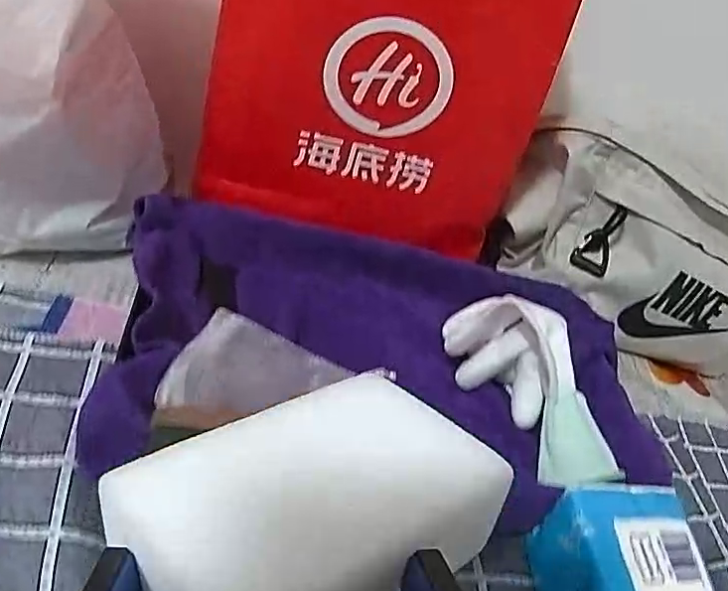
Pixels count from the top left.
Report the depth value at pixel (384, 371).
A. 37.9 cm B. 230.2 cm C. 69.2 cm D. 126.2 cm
A.
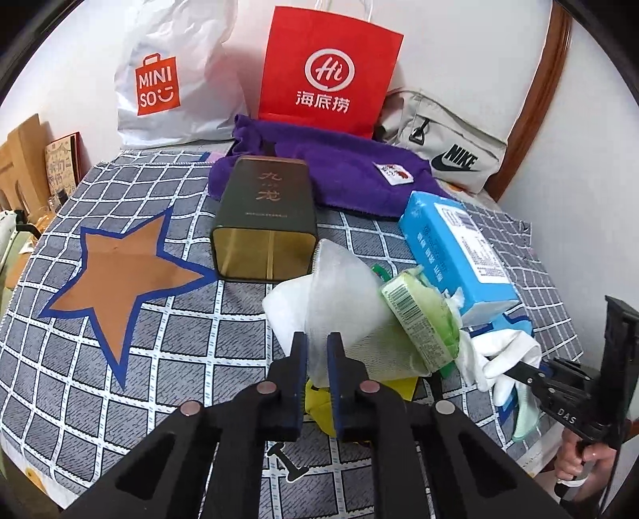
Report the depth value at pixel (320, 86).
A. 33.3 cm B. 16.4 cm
A.
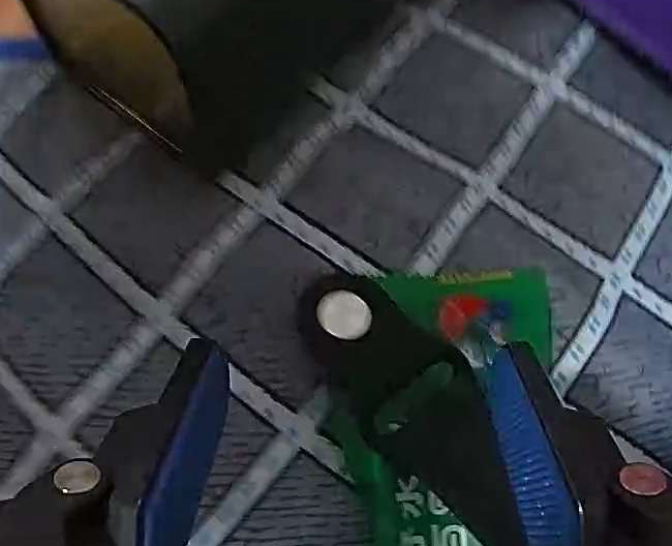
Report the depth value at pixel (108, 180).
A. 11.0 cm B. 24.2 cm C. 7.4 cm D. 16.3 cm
D.
